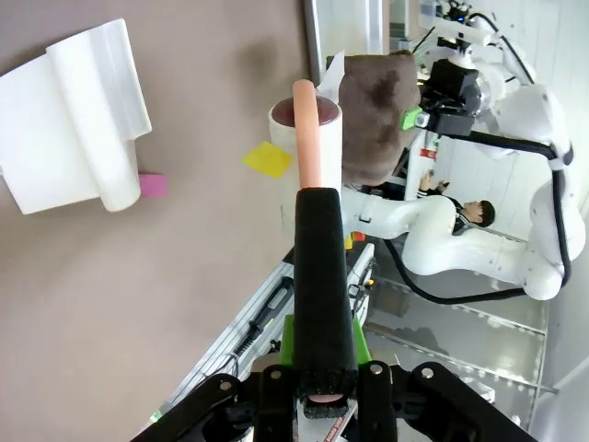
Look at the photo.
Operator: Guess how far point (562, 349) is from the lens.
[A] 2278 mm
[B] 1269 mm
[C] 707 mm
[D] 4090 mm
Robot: A
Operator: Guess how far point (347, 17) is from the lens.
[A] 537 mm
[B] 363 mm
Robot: A
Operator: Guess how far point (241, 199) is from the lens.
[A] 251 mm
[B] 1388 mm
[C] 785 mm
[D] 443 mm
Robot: D
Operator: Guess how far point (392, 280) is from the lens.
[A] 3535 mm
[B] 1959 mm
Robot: A
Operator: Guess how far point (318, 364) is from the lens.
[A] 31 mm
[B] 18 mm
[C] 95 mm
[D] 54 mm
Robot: C
